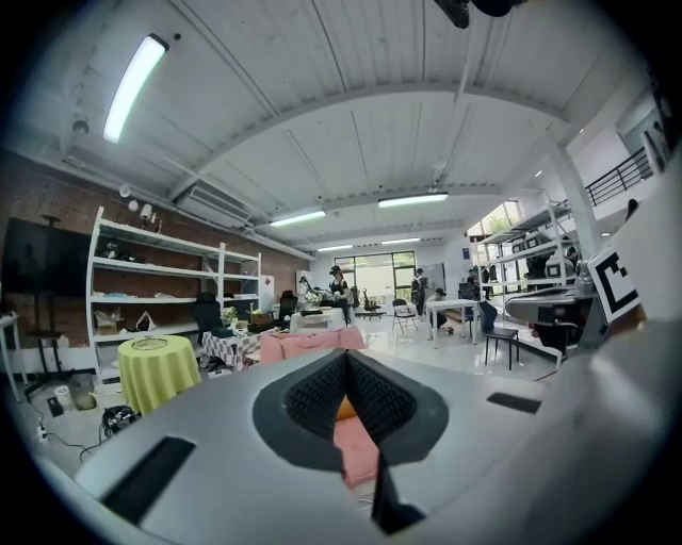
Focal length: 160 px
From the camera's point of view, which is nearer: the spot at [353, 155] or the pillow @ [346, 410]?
The pillow @ [346, 410], by the look of it.
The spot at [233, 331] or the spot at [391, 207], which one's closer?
The closer one is the spot at [233, 331].
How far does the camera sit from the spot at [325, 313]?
2.19 m.
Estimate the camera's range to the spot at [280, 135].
1.48 m from the camera.
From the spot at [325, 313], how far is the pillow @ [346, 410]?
I get 1.49 m.
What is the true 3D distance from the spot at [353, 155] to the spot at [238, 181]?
About 1.83 m.
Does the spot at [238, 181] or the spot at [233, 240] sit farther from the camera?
The more distant is the spot at [233, 240].
